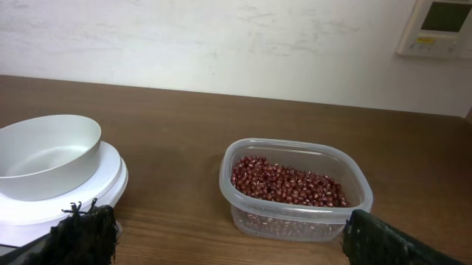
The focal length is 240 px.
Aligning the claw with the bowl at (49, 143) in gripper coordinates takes 24.4 centimetres to the left and 7.3 centimetres down.
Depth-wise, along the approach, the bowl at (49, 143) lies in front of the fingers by 20.4 centimetres.
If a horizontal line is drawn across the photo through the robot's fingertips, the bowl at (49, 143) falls above it.
